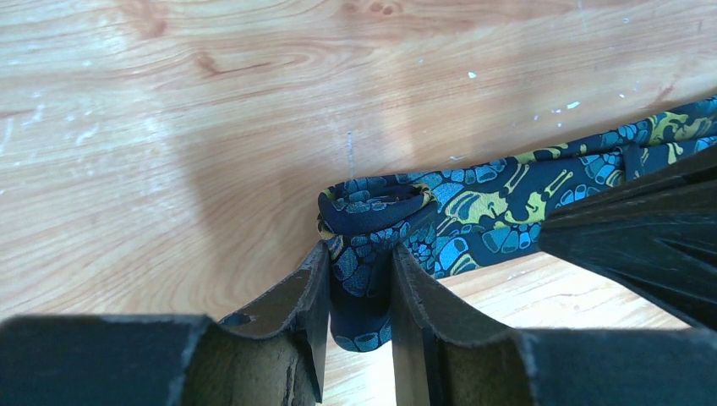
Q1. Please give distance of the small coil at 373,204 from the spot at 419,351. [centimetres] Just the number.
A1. 7.1

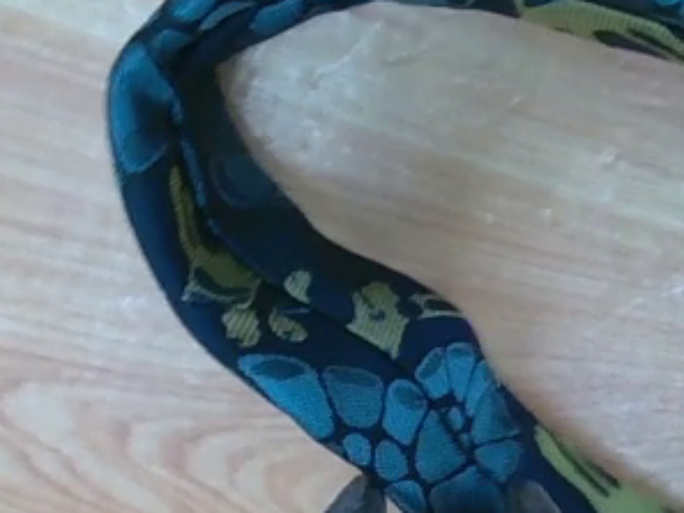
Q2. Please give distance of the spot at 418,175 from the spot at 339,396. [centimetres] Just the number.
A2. 3.8

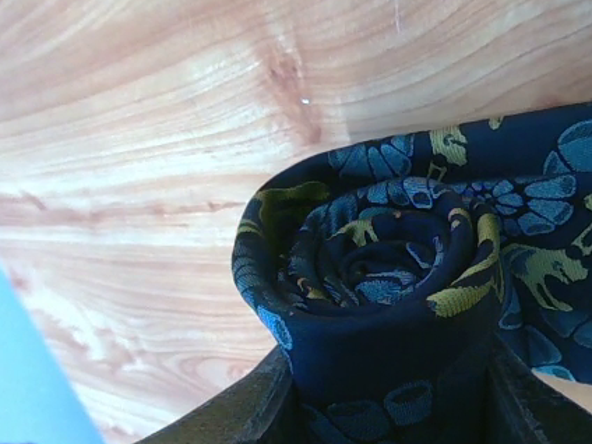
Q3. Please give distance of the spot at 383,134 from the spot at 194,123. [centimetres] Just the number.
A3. 7.9

